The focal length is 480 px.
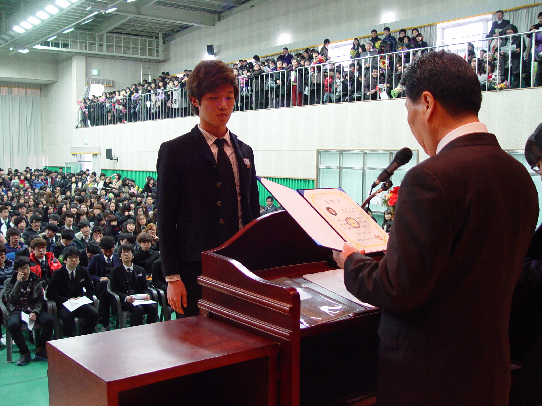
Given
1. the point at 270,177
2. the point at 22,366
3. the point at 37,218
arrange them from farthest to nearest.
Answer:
1. the point at 270,177
2. the point at 37,218
3. the point at 22,366

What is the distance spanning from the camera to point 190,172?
5.75 feet

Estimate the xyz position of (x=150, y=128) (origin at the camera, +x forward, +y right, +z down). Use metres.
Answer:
(15.39, -3.92, -2.40)

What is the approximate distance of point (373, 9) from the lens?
498 inches

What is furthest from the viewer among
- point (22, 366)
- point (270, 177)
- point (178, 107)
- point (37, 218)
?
point (178, 107)

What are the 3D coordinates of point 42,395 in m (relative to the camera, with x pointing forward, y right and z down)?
(3.51, -1.69, 1.42)

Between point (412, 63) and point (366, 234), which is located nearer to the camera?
point (412, 63)

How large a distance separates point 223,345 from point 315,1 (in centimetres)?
1440

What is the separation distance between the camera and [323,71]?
9.62 m

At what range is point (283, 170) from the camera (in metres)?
11.3

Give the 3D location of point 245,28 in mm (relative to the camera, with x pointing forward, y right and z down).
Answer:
(16469, -892, -6042)

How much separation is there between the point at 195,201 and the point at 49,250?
16.4 feet

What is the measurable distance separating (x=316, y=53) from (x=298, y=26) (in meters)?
4.43

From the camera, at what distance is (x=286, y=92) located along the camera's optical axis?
10.8 metres

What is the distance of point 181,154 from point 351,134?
8169 mm

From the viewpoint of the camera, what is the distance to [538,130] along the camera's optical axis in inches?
65.1

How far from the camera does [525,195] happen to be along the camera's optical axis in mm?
1087

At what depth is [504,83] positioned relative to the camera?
24.3 ft

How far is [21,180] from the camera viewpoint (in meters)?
16.0

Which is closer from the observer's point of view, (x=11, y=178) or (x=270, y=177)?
(x=270, y=177)

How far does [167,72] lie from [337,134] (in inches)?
356

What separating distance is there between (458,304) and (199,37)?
1908 cm

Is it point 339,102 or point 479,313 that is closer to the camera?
point 479,313
